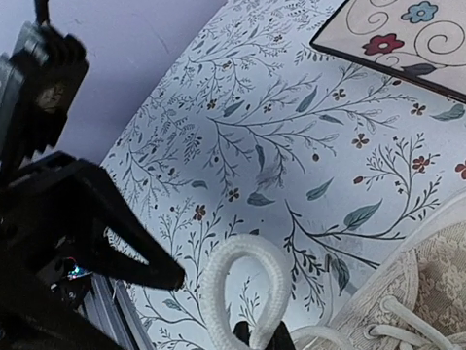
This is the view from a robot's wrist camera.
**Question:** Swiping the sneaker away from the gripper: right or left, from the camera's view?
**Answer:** right

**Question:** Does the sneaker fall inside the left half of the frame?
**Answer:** no

